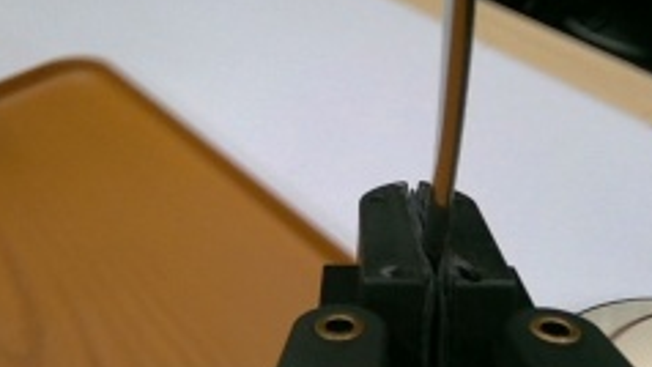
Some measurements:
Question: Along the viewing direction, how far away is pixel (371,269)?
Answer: Pixel (371,269) sits about 7.9 cm away.

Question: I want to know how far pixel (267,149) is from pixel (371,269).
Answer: They're about 31.3 cm apart.

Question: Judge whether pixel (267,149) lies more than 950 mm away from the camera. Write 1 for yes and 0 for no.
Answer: 0

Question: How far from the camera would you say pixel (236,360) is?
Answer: That's 27.6 cm.

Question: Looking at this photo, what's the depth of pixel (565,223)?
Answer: About 34.2 cm from the camera.

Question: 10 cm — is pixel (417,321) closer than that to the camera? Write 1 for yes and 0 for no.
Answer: 1

